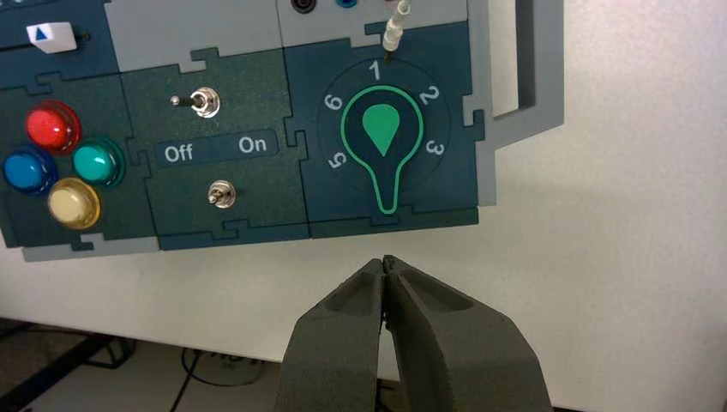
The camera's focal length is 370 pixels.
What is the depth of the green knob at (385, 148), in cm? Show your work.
Actual size: about 3.8 cm
Endpoints: (340, 132), (411, 158)
Apparent size = sqrt((411 - 340)^2 + (158 - 132)^2) = 76 px
Depth = focal length * actual size / apparent size = 370 * 3.8 / 76 = 18.5 cm
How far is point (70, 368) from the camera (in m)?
0.577
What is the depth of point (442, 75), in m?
0.195
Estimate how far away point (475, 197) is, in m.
0.207
